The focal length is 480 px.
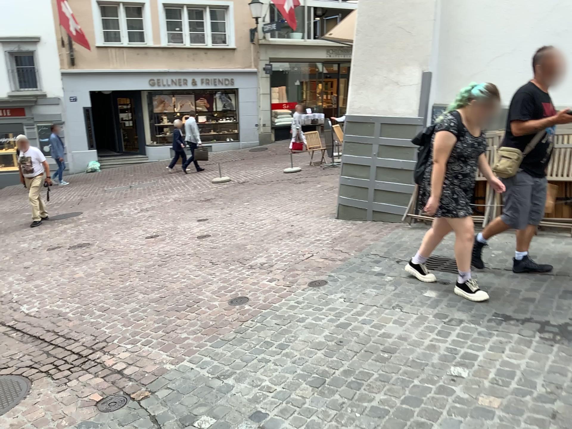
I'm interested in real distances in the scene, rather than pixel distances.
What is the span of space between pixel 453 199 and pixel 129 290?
3.10m

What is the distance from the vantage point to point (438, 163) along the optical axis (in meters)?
3.31

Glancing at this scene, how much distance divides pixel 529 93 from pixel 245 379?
2718 millimetres

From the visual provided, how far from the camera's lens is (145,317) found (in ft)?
12.9

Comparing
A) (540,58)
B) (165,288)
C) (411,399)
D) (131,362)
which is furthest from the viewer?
(165,288)

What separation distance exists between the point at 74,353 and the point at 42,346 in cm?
36

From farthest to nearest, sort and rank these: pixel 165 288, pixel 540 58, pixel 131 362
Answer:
pixel 165 288 → pixel 540 58 → pixel 131 362

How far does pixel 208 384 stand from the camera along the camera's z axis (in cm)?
280

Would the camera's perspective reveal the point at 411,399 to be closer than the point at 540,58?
Yes

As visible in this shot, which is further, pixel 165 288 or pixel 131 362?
pixel 165 288

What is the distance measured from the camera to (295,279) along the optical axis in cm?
441

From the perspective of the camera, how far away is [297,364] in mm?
2887

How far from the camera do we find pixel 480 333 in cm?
303

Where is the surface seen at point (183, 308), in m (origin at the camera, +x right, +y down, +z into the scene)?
(-0.83, 0.79, 4.03)

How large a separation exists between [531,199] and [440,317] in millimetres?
1148

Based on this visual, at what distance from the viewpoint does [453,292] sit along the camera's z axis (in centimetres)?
372

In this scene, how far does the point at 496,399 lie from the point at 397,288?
1623 mm

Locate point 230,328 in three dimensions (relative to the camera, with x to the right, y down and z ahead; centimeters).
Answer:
(-38, 84, 353)

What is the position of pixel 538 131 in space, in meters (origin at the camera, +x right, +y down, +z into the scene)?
(1.83, -0.59, 3.39)

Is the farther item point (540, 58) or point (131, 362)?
point (540, 58)

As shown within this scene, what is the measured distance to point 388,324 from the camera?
3.28 m

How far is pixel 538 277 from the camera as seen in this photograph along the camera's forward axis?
3.89 metres

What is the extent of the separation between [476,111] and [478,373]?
65.9 inches
